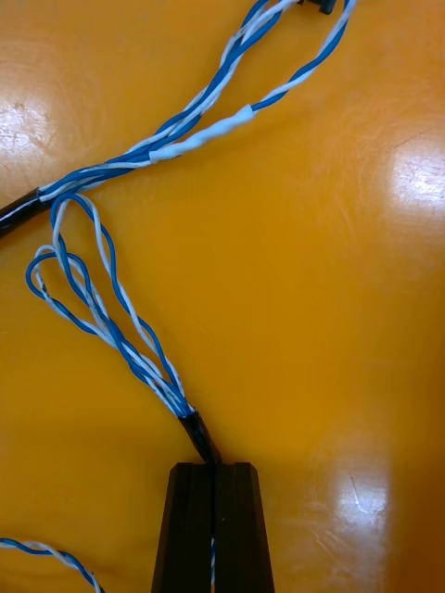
Please report the distance between the lens and the spot at pixel (x=16, y=83). Answer in cm. Round it. Leave out the unit.
8
Please report the distance between the lens and the spot at pixel (x=25, y=309). Answer in cm. Round it. Leave out the unit.
9
Please report the distance between the lens and the spot at pixel (x=204, y=59). Answer in cm. Round it. Leave out the unit.
8
Please report the distance between the lens and the spot at pixel (x=427, y=171). Answer in cm. Round it. Leave out the unit.
8
Please report the distance between the lens and the spot at pixel (x=205, y=424). Answer in cm. Round it. Leave out the unit.
10
Please report the distance between the lens and the spot at pixel (x=159, y=233). Answer in cm. Round it. Leave out the unit.
9
